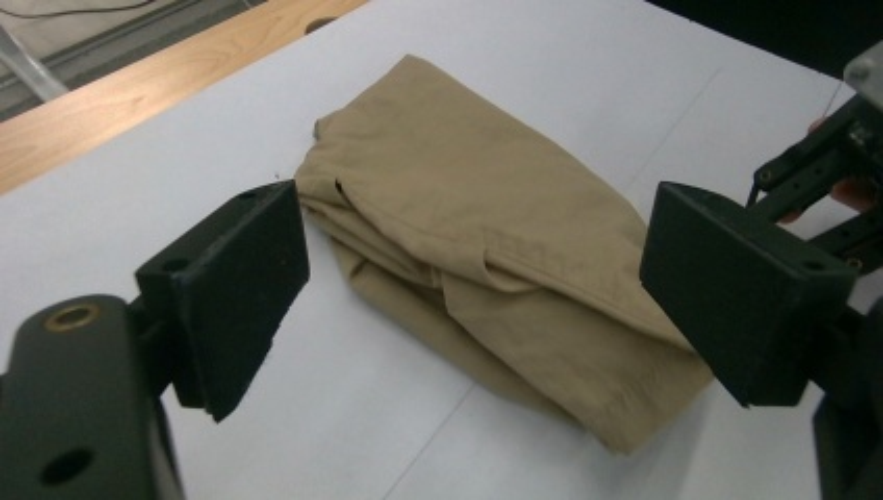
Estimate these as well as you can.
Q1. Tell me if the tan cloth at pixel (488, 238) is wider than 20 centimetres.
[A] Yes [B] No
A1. B

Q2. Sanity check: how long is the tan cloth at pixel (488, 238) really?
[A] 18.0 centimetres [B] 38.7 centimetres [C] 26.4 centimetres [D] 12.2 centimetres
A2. C

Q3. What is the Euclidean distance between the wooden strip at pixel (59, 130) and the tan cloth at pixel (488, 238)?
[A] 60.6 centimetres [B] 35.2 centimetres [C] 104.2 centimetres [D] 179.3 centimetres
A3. B

